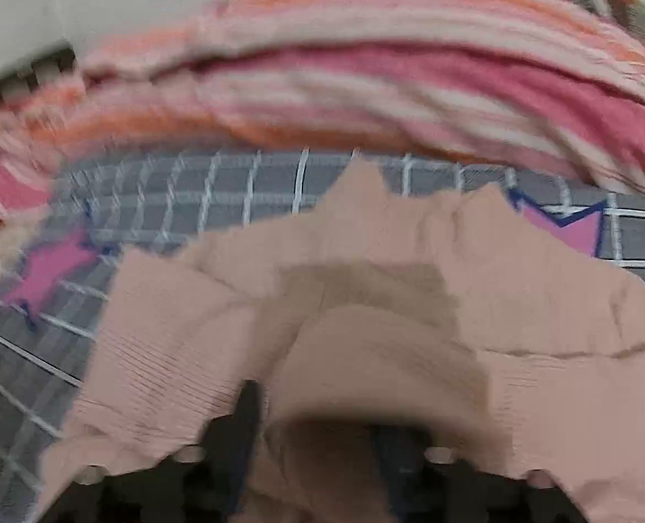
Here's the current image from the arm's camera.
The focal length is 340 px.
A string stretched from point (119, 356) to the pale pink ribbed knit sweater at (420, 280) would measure 188 millimeters.
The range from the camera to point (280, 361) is 165 millimeters.
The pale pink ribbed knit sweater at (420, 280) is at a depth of 197 millimeters.
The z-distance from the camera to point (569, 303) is 168 millimeters.
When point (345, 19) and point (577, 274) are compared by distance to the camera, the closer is point (577, 274).
